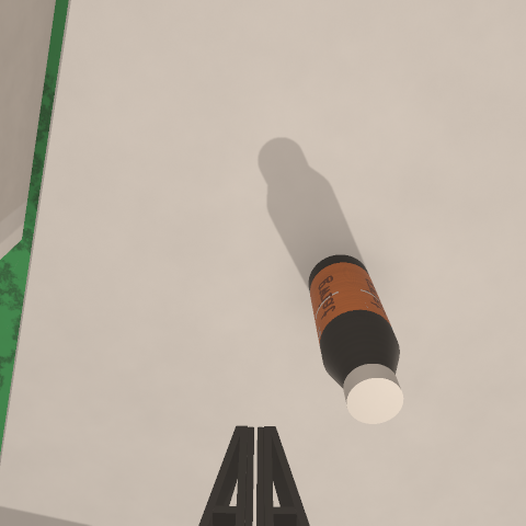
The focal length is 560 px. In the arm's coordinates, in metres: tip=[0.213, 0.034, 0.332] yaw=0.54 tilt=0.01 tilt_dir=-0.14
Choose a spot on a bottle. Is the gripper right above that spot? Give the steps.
Bottle: at (356, 338)
Going straight down, the gripper lands at: (256, 174)
Offset right in the picture ≈ 0.057 m
Offset up in the picture ≈ -0.066 m
Picture right, in the arm's axes = (cos(yaw), sin(yaw)) = (cos(0.54), sin(0.54)) = (0.858, 0.514)
Picture up, in the arm's axes = (-sin(yaw), cos(yaw)) = (-0.514, 0.858)
Move = offset right × picture right + offset up × picture up = 0.057 × (0.858, 0.514) + (-0.066) × (-0.514, 0.858) = (0.083, -0.027) m
Goal = tip + move = (0.213, 0.034) + (0.083, -0.027) = (0.296, 0.007) m
Distance to move = √(0.083² + (-0.027)²) = 0.087 m
Lined up (within 0.02 m)? 0.087 ≥ 0.02, so no
